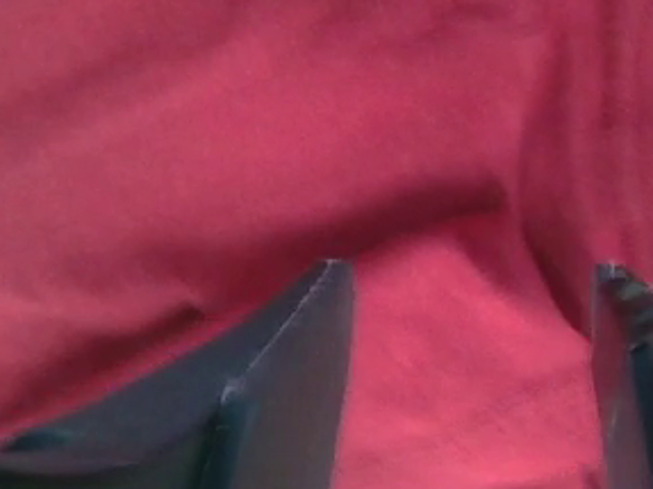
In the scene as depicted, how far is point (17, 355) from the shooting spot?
269mm

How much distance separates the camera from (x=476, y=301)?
0.234 metres

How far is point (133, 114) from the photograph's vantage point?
22.3 centimetres

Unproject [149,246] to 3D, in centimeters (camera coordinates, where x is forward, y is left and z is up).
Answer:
(24.6, 4.5, 0.0)

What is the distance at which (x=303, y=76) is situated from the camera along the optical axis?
21.0 cm

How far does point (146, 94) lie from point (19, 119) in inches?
1.29

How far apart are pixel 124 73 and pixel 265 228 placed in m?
0.052

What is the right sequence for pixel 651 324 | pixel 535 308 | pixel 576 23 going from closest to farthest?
pixel 651 324, pixel 576 23, pixel 535 308

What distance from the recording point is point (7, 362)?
27.1 cm

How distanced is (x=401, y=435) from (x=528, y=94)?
0.108 meters

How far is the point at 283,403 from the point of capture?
10.4cm

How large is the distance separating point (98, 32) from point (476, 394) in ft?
0.441

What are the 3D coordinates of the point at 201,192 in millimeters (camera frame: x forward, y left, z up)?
(235, 31, 14)

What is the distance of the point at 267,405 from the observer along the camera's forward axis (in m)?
0.097

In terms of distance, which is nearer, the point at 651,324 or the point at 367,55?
the point at 651,324

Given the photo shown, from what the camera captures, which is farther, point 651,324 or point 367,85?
point 367,85

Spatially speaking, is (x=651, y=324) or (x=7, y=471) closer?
(x=7, y=471)

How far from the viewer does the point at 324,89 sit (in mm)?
212

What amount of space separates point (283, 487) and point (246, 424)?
0.064ft

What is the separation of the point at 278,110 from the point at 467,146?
0.046m

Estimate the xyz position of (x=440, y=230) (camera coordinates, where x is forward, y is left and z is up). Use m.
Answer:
(0.229, -0.030, 0.004)

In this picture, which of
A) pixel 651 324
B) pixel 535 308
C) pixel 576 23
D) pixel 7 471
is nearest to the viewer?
pixel 7 471

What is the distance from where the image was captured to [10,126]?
9.06 inches
